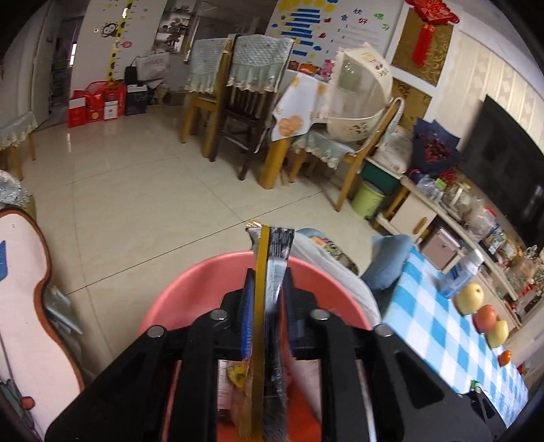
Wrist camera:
What is the distance between the camera and the pale tiled floor at (136, 190)? Answer in m. -> 0.984m
How much further from the camera does pixel (199, 288) appear to be than pixel (267, 295)? Answer in m. -> 0.090m
The long black-and-gold snack wrapper at (272, 269) vs pixel (234, 75), which is nearer the lens? -> the long black-and-gold snack wrapper at (272, 269)
Which of the two, pixel (180, 317) or pixel (188, 185), is further from the camera? -> pixel (188, 185)
Can you tell how far pixel (192, 55) is from the camera? Answer in m. -> 1.093m
Give me the depth of pixel (200, 164). Answer in m. -> 1.398m
